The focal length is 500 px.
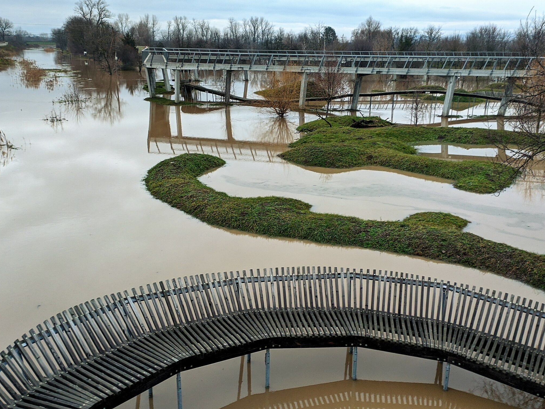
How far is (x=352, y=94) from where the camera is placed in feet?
132

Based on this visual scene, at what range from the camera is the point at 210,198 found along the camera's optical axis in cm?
1628

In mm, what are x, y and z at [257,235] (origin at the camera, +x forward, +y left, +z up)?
(14059, 415, -877)

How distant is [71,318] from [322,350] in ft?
13.6

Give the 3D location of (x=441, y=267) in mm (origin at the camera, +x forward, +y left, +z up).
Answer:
(12072, -4134, -1542)

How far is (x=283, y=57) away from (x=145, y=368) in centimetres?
4099

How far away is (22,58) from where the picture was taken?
7852 cm

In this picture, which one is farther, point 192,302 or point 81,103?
point 81,103

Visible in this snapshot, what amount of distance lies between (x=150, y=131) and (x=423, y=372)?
941 inches

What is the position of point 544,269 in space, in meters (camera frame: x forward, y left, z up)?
(11.46, -6.34, -1.52)

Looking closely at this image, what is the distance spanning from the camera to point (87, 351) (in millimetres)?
6899

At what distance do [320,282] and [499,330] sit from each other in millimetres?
3286

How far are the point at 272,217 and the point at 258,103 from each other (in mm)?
24171

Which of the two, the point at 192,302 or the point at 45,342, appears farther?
the point at 192,302

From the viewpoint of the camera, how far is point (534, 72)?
26659 millimetres

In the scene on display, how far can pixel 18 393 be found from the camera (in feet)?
19.9

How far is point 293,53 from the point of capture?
46.2 metres

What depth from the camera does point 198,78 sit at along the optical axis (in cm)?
5804

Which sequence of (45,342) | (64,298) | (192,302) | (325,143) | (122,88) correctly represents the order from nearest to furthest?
1. (45,342)
2. (192,302)
3. (64,298)
4. (325,143)
5. (122,88)

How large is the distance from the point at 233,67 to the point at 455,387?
34.0 meters

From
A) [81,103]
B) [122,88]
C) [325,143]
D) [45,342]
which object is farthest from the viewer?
[122,88]

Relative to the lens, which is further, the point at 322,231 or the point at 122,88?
the point at 122,88

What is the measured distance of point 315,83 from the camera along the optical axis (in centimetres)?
4493
